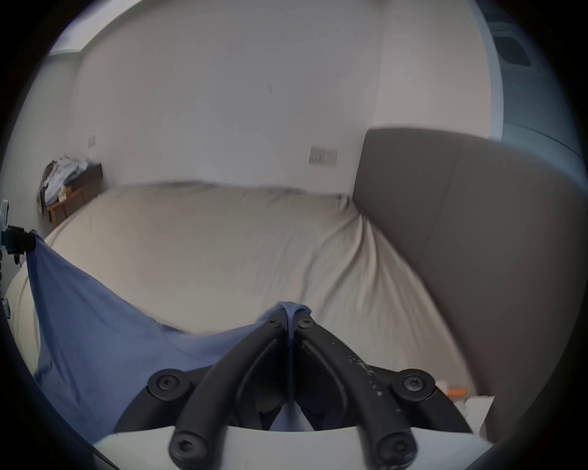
Q: The spot at pixel (357, 191) vs the spot at pixel (315, 330): is the first one nearer the camera? Write 1 for yes and 0 for no.
A: 0
Q: is the spot at pixel (428, 259) more distant from the lens than the spot at pixel (344, 218)
Write 1 for yes and 0 for no.
A: 0
Q: distance from camera to the spot at pixel (407, 315) in cm?
A: 40.8 centimetres.
Q: Has the spot at pixel (183, 242) got more than 90 centimetres of space between it and the camera? Write 1 for yes and 0 for no.
A: 0
